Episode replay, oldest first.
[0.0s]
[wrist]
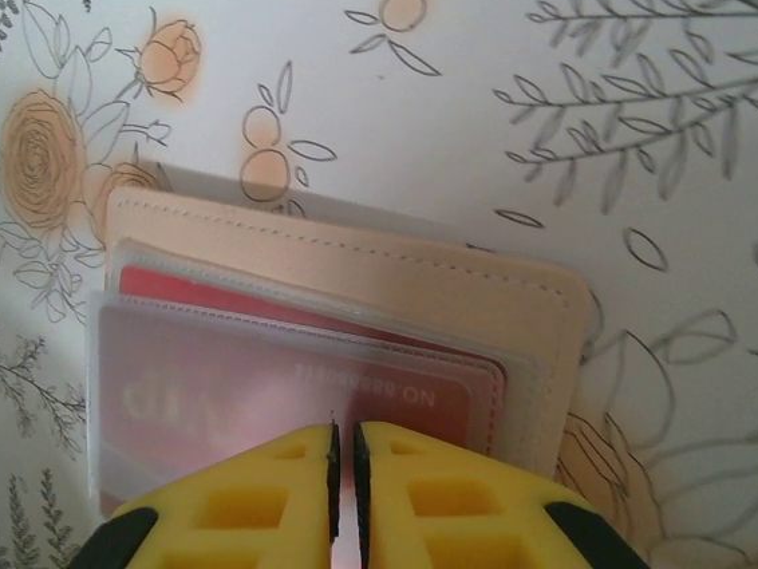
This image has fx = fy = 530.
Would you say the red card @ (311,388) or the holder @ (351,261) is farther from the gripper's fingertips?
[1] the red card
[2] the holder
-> [2] the holder
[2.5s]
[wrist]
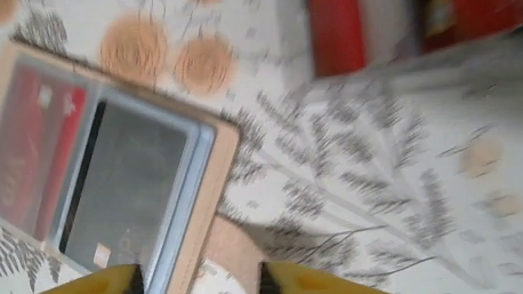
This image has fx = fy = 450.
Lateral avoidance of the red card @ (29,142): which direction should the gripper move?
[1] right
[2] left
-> [1] right
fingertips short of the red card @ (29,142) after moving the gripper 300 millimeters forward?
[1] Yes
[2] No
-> [2] No
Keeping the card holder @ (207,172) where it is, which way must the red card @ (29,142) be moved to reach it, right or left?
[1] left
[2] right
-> [2] right
